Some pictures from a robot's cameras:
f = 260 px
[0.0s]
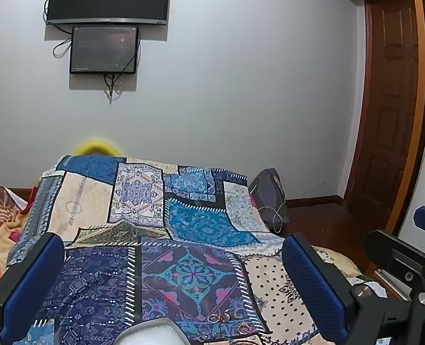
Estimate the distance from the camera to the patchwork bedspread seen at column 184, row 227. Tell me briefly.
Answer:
Roughly 0.76 m.
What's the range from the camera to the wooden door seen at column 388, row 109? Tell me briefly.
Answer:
About 1.71 m.
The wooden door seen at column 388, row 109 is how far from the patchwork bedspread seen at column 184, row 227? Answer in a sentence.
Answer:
I get 1.91 m.
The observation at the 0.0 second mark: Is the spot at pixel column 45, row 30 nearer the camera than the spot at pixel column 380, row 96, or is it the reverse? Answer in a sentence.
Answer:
The spot at pixel column 45, row 30 sits closer.
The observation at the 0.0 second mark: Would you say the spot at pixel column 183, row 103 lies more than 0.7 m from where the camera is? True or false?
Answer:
true
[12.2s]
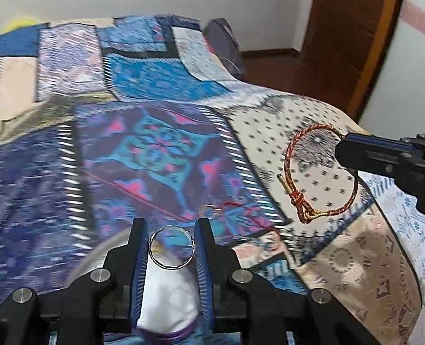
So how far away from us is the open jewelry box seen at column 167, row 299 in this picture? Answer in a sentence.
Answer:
That's 0.17 m.
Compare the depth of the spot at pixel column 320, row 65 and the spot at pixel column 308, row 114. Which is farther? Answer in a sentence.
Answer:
The farther one is the spot at pixel column 320, row 65.
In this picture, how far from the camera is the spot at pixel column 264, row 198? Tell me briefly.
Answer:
Estimated at 0.31 m.
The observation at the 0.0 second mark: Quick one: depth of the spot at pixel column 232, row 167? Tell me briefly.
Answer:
Maybe 1.87 m.
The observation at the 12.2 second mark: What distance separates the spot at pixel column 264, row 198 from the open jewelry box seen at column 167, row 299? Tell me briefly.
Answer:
Around 0.18 m, point to point.
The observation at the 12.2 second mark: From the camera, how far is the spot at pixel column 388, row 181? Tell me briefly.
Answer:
Looks like 0.29 m.
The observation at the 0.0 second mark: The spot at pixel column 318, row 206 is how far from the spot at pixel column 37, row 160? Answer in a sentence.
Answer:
My estimate is 2.29 m.
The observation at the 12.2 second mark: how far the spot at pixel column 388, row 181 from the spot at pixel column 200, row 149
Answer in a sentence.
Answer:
I get 0.26 m.
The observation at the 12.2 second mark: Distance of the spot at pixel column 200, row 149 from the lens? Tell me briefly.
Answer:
Somewhere near 0.32 m.
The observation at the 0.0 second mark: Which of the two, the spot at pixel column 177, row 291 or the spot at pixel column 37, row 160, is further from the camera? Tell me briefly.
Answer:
Looks like the spot at pixel column 37, row 160.
